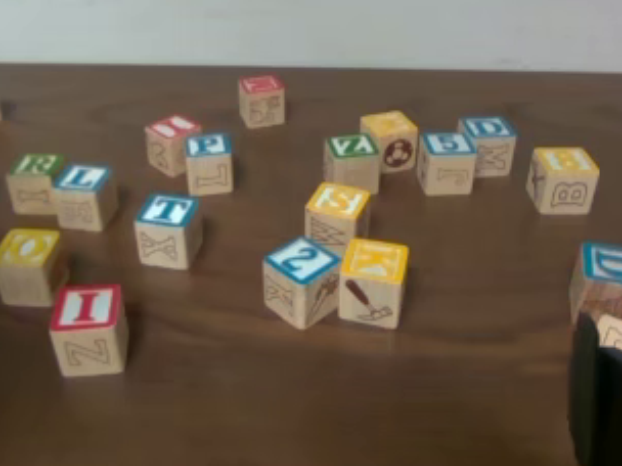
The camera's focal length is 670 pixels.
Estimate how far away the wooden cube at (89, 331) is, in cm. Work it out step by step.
True size ≈ 4.1 cm
Edges: (87, 286), (91, 374)
Apparent size = sqrt((91 - 87)^2 + (374 - 286)^2) = 88 px
Depth = focal length * true size / apparent size = 670 * 4.1 / 88 = 31.2 cm
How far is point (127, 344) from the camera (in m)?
0.324
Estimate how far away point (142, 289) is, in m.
0.367
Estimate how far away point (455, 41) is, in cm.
57.9
